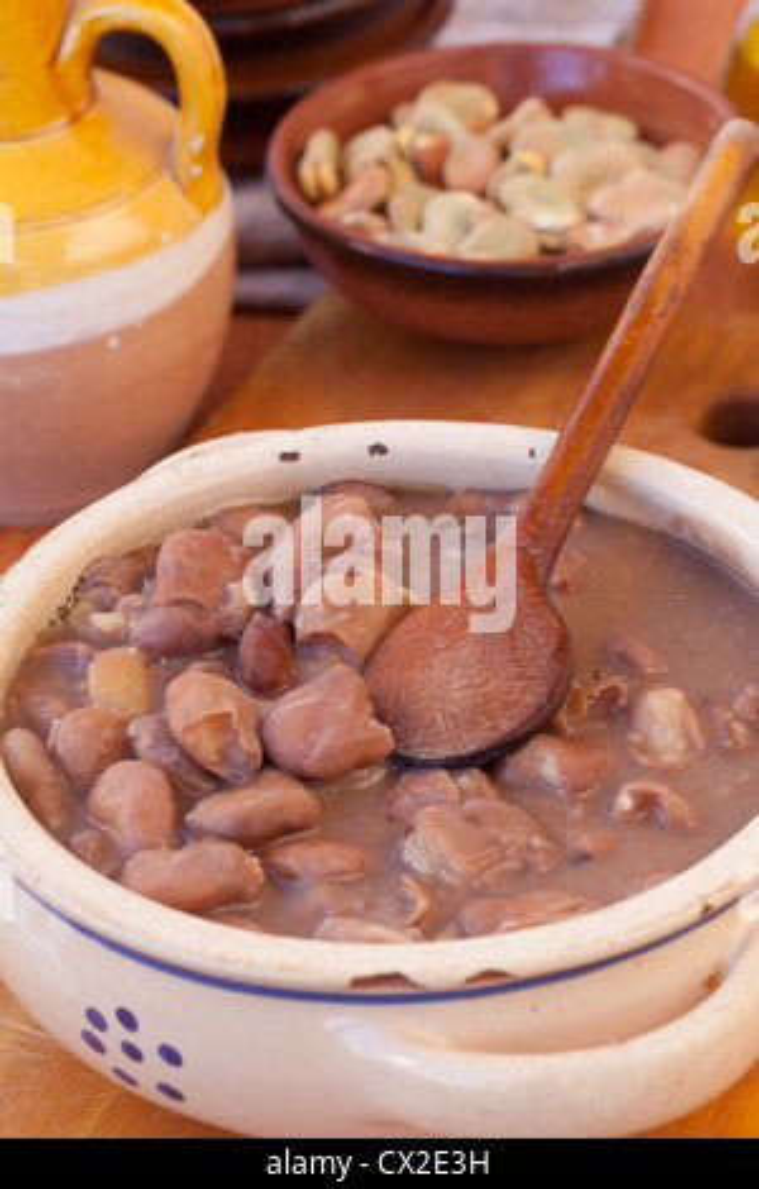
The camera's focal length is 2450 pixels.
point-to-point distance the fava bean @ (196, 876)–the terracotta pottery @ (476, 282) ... 243 mm
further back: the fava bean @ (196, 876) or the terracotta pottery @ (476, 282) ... the terracotta pottery
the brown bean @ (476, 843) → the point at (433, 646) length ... 56 mm
